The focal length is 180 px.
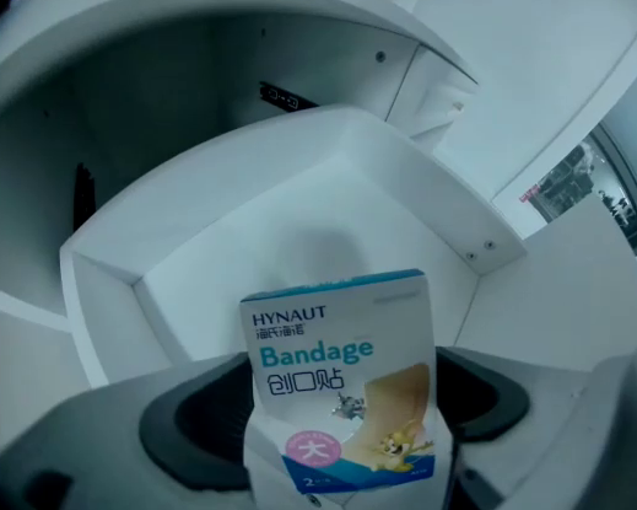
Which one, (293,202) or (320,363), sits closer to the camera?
(320,363)

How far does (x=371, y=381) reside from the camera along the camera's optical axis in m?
0.082

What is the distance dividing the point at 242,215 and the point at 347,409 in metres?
0.198

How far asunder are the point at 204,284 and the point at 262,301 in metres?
0.107

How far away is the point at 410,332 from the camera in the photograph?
0.083 meters

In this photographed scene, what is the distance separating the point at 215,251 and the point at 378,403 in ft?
0.611

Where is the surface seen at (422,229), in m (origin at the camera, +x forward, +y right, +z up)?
(0.226, 0.139, 0.036)

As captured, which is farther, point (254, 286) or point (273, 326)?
point (254, 286)

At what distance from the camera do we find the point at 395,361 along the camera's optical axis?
0.082 m

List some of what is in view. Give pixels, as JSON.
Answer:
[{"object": "open white drawer", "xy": [188, 277]}]

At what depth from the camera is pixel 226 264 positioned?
0.173 metres

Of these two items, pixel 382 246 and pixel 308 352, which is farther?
pixel 382 246

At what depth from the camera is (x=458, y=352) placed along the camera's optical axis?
7.7cm

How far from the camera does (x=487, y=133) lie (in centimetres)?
63.5

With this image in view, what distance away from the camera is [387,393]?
7.8cm

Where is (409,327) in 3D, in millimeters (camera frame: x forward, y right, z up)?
(83, 46, -37)

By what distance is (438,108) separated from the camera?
265 millimetres
